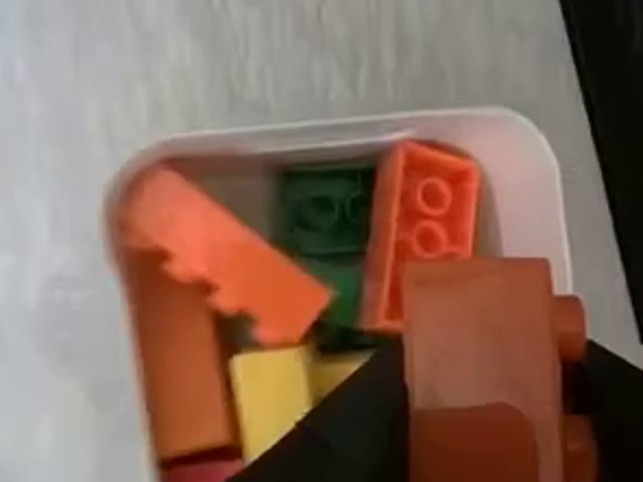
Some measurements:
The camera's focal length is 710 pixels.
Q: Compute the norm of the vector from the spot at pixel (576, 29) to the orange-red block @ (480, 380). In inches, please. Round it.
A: Roughly 11 inches.
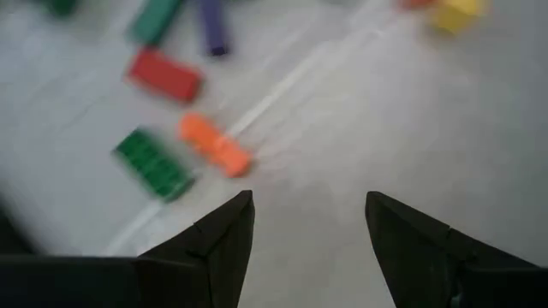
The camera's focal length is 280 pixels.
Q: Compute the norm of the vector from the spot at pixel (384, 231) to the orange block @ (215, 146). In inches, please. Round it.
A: Roughly 6 inches.
